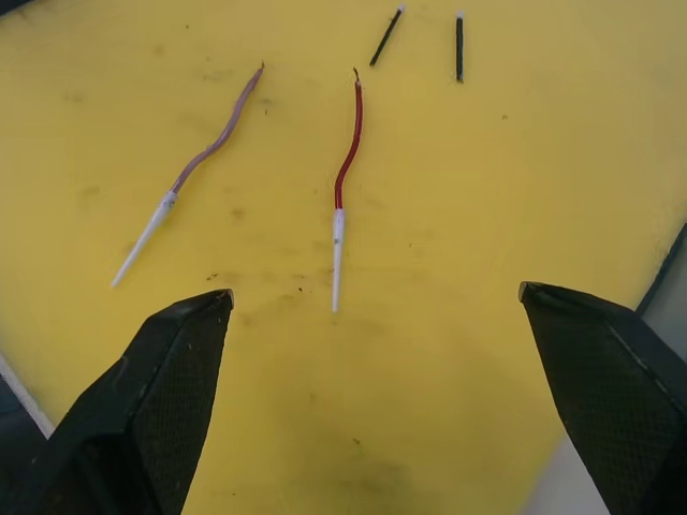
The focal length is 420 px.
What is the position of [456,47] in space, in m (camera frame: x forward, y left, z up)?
(0.238, -0.066, 0.117)

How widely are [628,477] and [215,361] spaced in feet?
0.26

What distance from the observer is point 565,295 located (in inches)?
3.46

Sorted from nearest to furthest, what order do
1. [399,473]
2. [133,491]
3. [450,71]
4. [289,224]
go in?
[133,491]
[399,473]
[289,224]
[450,71]

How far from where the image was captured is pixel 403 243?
18.9cm

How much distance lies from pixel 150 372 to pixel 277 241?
12.1cm

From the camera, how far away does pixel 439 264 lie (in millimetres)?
186

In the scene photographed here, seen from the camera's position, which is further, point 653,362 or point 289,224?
point 289,224

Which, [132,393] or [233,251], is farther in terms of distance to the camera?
[233,251]

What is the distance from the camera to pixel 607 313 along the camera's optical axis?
0.07 metres

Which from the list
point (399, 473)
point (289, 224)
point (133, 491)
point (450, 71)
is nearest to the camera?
point (133, 491)

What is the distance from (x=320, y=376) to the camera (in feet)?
0.53

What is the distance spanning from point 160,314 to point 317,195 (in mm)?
123

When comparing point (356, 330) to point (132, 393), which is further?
point (356, 330)

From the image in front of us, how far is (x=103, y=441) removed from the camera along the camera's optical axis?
0.06m

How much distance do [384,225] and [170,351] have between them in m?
0.14

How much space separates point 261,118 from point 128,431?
0.18 m

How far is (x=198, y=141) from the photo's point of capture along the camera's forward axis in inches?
7.71

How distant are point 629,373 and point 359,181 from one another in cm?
14.8

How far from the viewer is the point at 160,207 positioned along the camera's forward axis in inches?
6.74

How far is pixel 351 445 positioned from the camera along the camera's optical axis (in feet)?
0.49

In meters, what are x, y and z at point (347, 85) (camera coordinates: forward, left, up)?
(0.223, -0.003, 0.089)

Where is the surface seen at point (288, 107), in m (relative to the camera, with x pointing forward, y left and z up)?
(0.211, 0.027, 0.073)
